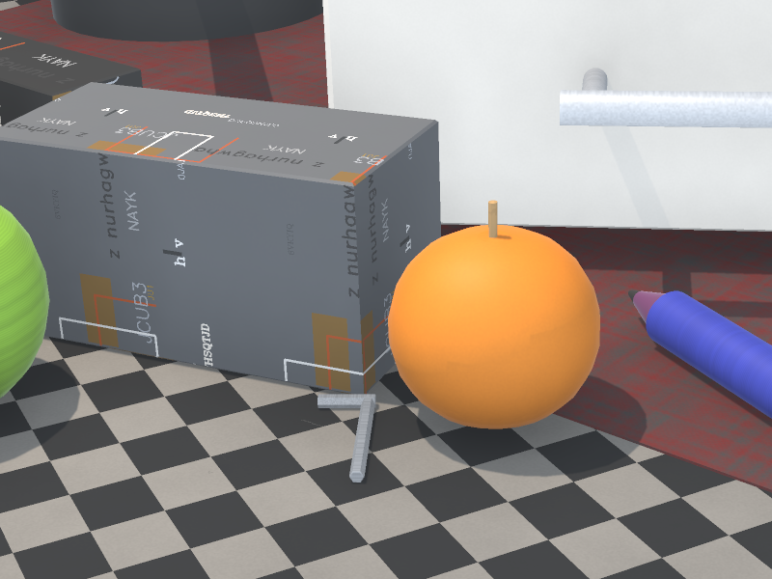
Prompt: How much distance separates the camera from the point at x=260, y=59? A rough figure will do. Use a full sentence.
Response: Seen from the camera, the point at x=260, y=59 lies at a depth of 79 centimetres.

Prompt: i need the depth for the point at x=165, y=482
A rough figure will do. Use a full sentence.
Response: The point at x=165, y=482 appears at a camera distance of 42 centimetres.

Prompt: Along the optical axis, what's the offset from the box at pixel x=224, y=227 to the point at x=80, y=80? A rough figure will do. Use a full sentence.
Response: In this image, the point at x=80, y=80 is behind the box at pixel x=224, y=227 by roughly 18 centimetres.

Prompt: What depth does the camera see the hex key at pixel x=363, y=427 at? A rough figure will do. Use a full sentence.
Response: From the viewpoint of this photo, the hex key at pixel x=363, y=427 is 44 centimetres away.

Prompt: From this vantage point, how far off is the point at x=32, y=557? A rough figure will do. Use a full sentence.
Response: Relative to the camera, the point at x=32, y=557 sits at a depth of 39 centimetres.

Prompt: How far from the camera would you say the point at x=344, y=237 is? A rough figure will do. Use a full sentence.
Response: The point at x=344, y=237 sits 44 centimetres from the camera.

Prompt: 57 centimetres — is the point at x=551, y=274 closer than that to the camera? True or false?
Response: true

